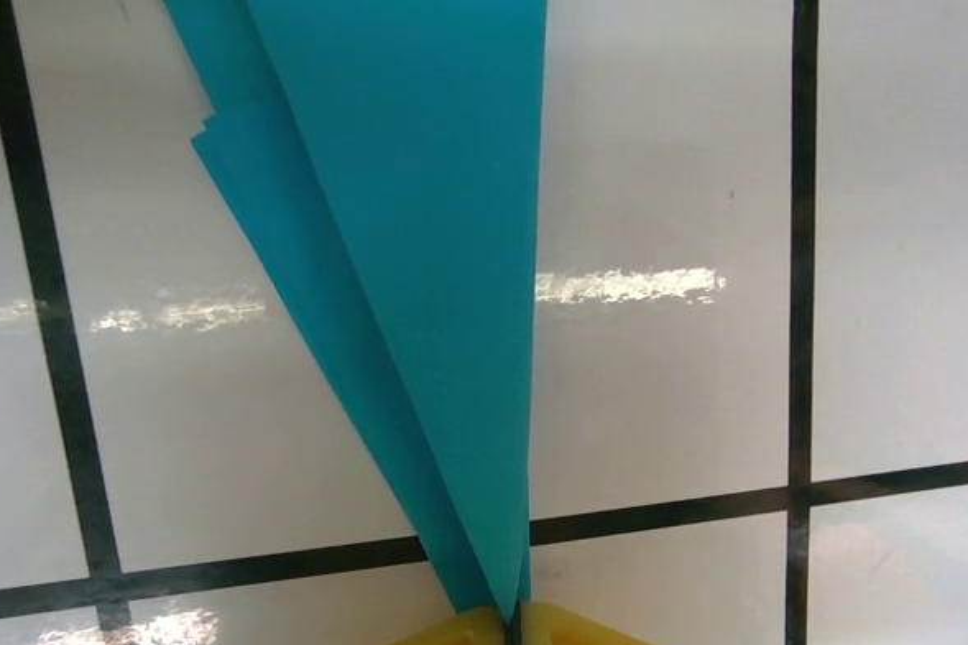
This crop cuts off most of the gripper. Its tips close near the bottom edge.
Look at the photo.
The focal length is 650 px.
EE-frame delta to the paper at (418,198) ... Left 1 centimeter, then up 6 centimeters, then forward 1 centimeter.
